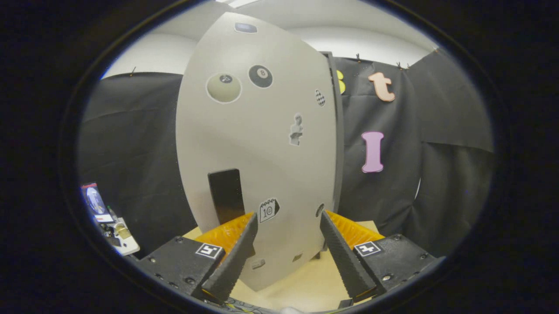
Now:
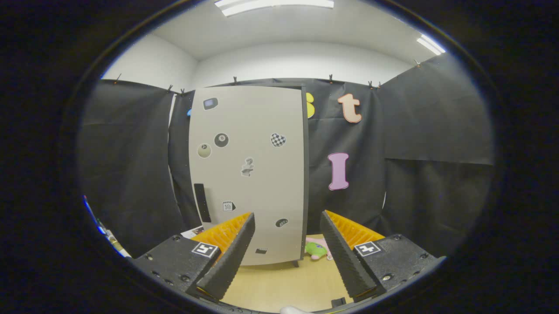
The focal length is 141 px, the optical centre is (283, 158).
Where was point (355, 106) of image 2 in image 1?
[387, 85]
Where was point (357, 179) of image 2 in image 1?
[392, 162]
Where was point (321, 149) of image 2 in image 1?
[354, 127]
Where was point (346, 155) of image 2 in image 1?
[381, 134]
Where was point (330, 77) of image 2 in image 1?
[357, 56]
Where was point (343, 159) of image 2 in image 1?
[378, 139]
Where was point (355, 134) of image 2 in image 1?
[390, 113]
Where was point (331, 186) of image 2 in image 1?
[364, 168]
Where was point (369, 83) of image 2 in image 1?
[398, 64]
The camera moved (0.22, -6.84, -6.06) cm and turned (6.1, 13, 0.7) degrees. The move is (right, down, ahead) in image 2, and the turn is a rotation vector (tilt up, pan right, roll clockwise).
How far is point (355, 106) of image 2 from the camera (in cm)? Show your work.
Match in image 1: (387, 85)
Lens distortion: too large to triangulate
Depth ≈ 96.0 cm
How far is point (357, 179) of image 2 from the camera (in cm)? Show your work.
Match in image 1: (392, 162)
Lens distortion: too large to triangulate
Depth ≈ 96.5 cm
